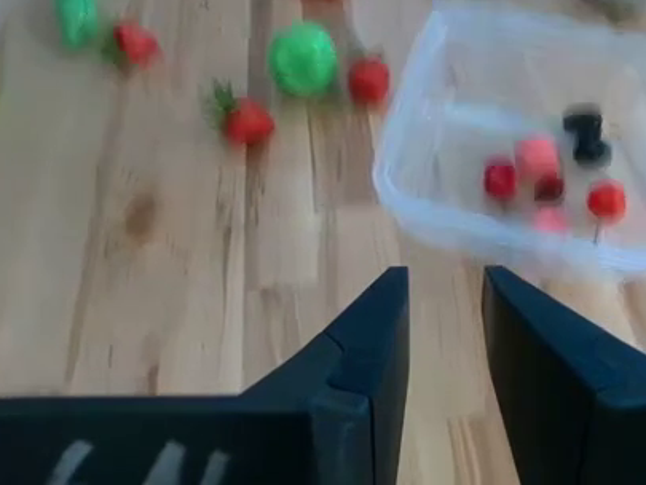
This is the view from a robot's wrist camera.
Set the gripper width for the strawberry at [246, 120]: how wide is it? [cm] Just about 2.9 cm.
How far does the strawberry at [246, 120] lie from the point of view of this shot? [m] 0.345 m.
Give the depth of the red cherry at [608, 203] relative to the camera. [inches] Around 13.0 in.
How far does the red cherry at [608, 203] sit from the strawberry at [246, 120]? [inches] Estimated: 9.5 in.
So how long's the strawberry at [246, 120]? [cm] Probably 4.5 cm.
